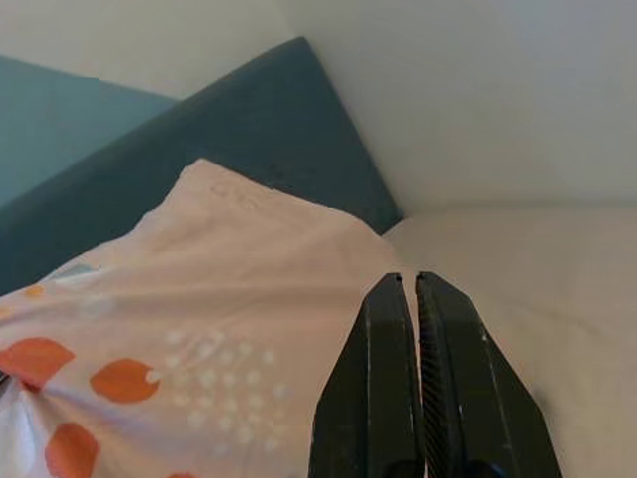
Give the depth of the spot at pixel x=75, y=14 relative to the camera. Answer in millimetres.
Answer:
893 mm
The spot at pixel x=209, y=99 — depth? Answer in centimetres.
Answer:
97.0 cm
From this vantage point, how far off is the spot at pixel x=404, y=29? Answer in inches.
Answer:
35.9 in
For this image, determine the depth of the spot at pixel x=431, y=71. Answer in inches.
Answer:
36.2 in
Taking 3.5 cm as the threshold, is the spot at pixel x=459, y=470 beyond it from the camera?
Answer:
yes
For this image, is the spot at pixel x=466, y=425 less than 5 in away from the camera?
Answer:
yes
